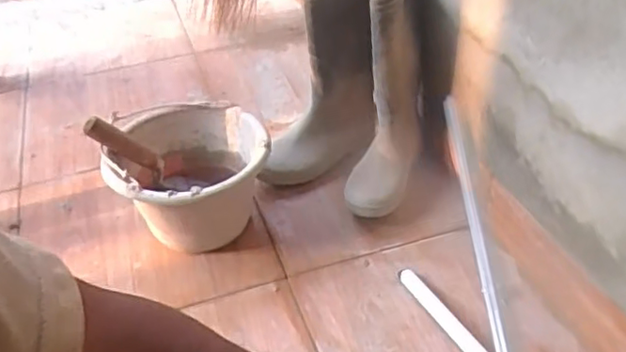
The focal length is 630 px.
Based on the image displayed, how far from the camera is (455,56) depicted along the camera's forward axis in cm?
98.5

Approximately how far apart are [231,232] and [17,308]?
30.89 inches

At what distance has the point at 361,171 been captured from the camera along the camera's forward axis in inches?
43.34

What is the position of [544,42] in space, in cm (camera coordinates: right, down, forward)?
(28.4, -16.3, 76.8)

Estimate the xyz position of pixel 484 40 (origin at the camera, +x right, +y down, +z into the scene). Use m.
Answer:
(0.246, -0.194, 0.901)

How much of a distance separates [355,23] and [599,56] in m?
0.43

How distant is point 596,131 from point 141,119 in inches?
27.29

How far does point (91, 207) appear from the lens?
1121 mm

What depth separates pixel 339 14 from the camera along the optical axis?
100.1cm

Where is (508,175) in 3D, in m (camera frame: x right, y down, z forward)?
(0.288, -0.001, 0.927)

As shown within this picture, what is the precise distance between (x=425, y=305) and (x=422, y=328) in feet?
0.12

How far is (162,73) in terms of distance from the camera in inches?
56.59

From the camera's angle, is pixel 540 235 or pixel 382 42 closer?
pixel 540 235

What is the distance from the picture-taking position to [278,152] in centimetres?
109.2

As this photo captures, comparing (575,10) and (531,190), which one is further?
(531,190)

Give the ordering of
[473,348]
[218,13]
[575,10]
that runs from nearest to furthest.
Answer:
[575,10]
[473,348]
[218,13]

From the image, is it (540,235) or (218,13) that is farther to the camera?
(218,13)

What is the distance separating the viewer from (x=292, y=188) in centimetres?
109.9

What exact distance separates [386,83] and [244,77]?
0.56 meters

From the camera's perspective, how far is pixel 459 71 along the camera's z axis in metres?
0.97

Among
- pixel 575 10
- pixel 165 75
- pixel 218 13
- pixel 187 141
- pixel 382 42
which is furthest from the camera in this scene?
pixel 218 13

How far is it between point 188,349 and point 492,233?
2.428ft

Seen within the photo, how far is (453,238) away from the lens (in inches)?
39.19
